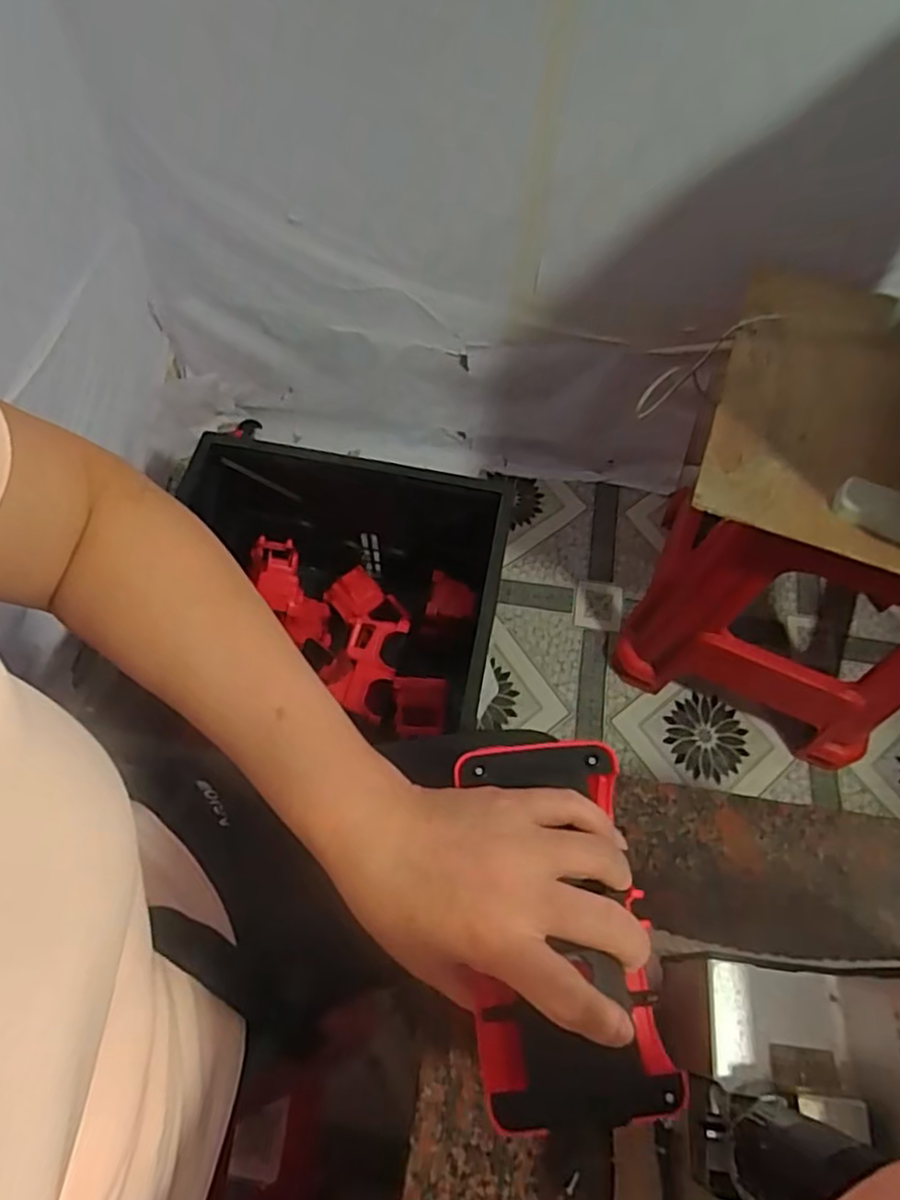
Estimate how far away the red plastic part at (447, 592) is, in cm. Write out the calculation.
Edges: (427, 603), (475, 603)
True size ≈ 7.3 cm
Apparent size = 475 − 427 = 48 px
Focal length ≈ 690 px
Depth = focal length × true size / apparent size = 690 × 7.3 / 48 = 104.9 cm
